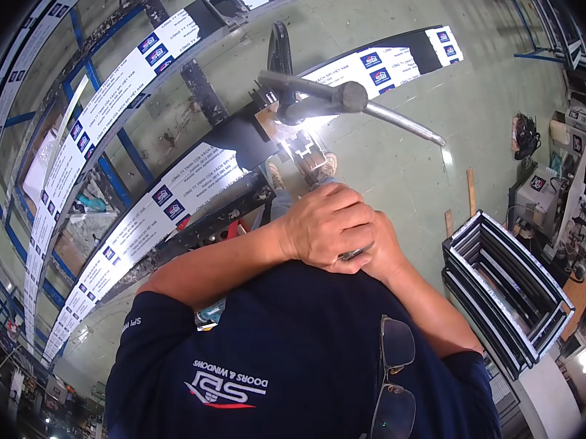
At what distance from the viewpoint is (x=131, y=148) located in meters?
0.926

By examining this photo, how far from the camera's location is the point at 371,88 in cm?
37.2

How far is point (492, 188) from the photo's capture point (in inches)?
67.00

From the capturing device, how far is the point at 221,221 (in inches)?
20.05

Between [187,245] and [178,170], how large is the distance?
0.210 meters

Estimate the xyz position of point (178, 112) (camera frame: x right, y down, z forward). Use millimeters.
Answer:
(-650, -612, 1054)

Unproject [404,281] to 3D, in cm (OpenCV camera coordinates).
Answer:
(16.4, 9.0, 29.4)

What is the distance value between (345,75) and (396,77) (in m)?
0.118

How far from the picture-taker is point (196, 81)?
14.31 inches

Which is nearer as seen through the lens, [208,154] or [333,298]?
[333,298]

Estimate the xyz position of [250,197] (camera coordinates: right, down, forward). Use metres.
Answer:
(-0.095, -0.050, 0.495)

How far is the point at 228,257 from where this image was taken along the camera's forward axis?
0.986 ft

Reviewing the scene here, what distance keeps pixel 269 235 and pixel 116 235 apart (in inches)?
16.10

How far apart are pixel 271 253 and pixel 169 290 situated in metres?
0.160

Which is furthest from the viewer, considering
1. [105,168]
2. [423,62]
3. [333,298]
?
[105,168]

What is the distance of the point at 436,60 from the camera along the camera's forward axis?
1.137 ft

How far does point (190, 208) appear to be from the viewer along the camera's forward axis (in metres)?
0.430

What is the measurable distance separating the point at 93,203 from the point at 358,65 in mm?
827

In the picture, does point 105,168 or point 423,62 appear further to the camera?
point 105,168

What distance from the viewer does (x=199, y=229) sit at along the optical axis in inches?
20.05

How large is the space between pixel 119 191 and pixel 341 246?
1.775ft

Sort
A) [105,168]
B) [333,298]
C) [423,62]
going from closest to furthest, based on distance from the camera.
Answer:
[333,298]
[423,62]
[105,168]
